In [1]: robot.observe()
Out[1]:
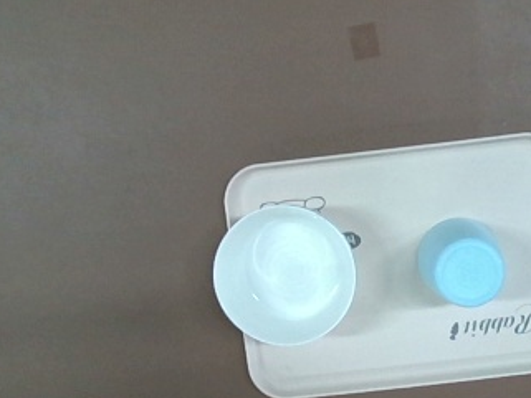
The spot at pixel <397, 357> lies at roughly 576 millimeters from the camera.
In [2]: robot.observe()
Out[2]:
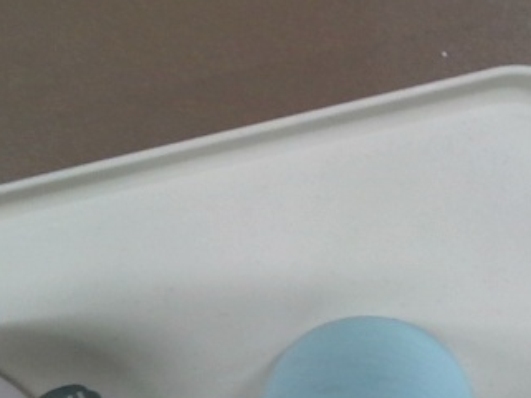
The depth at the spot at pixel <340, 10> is 214 millimeters.
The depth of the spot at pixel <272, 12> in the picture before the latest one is 584 millimeters.
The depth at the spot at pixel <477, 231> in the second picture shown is 205 millimeters.
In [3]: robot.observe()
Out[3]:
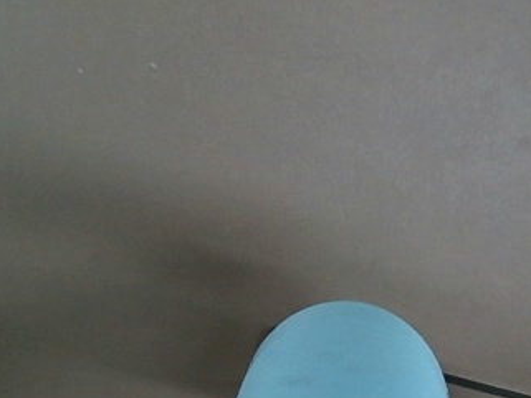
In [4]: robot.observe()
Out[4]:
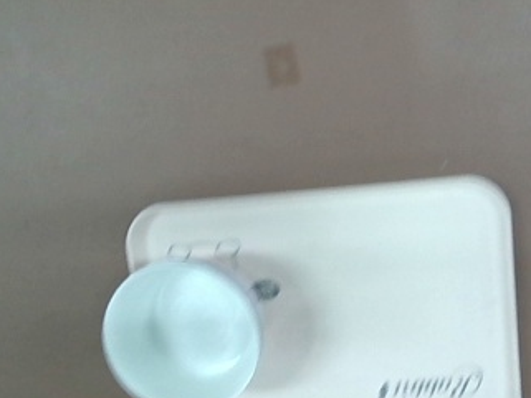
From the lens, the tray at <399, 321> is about 504 millimeters away.
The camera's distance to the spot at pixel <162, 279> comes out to 520 millimeters.
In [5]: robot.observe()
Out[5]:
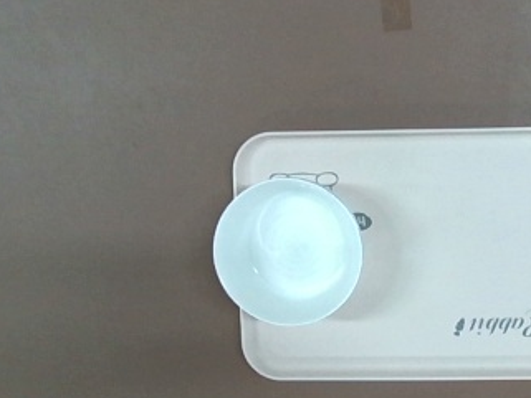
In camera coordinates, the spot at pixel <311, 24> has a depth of 547 millimeters.
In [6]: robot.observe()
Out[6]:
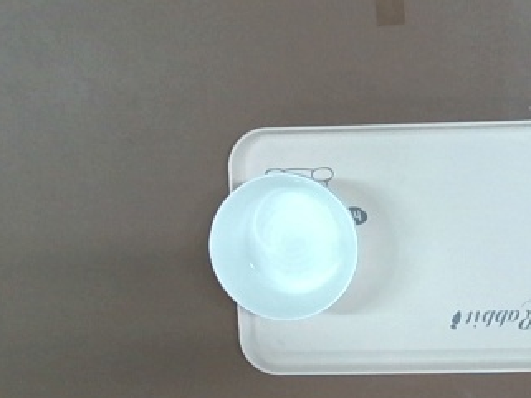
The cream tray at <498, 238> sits 529 millimeters from the camera.
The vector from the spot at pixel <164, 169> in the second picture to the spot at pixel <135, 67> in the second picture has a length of 35 millimeters.
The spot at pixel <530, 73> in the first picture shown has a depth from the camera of 546 millimeters.
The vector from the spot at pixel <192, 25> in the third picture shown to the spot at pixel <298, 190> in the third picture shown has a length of 110 millimeters.
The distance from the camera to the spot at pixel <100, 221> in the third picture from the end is 551 millimeters.
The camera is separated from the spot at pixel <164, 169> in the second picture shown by 224 millimeters.
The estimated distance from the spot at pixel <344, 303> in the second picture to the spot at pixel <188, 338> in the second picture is 55 millimeters.
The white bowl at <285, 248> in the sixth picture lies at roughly 554 millimeters from the camera.
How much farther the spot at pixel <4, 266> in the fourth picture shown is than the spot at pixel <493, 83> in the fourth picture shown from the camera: 110 millimeters.
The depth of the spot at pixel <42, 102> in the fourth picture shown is 548 millimeters.
